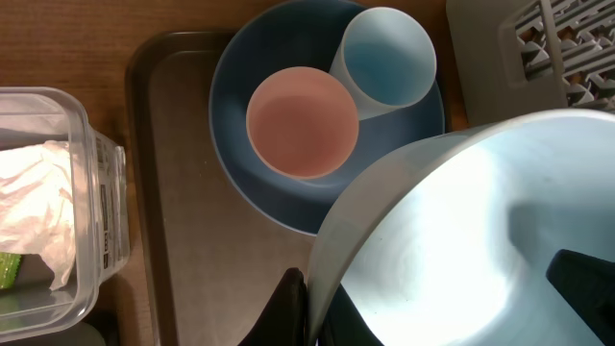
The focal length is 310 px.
how far between the spot at (5, 226) and the spot at (301, 118)
(in mm)
Answer:
Roughly 224 mm.
How far away from the viewer does the spot at (5, 226) sit, in mm?
Answer:
Estimated at 220 mm.
Find the distance between the spot at (81, 271) and the camera. (in mm)
Answer:
About 166 mm from the camera.
What depth would a depth sensor at the camera report for the spot at (460, 297), in mm?
Answer:
Approximately 128 mm.
dist the spot at (81, 271) to the spot at (518, 153), in mm?
Answer:
212 mm or so.
I need to know: is the spot at (518, 153) over 60 mm from the camera? Answer yes or no.
Answer:
Yes
Which would the camera see as farther away: the spot at (301, 118) or the spot at (458, 249)?
Answer:
The spot at (301, 118), I'd say.
What's the camera depth reading for the spot at (434, 271), in mm?
Answer:
About 123 mm.
